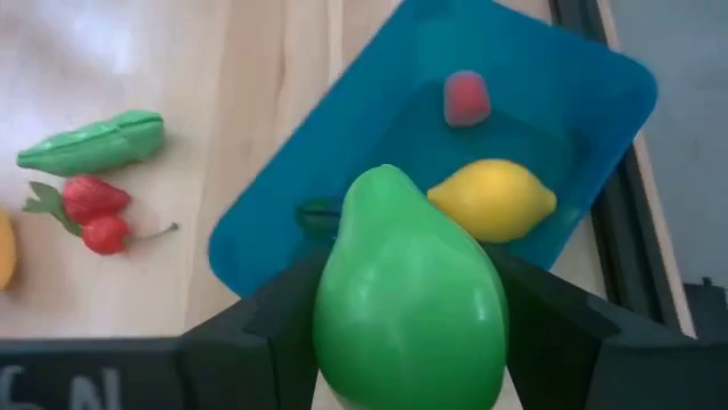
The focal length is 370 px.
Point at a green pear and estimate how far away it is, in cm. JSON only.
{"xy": [408, 301], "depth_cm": 7.1}
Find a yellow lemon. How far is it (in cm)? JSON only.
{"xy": [491, 198], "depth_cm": 18.6}
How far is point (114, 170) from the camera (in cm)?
26.7
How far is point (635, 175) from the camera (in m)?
0.203
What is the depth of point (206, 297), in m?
0.229
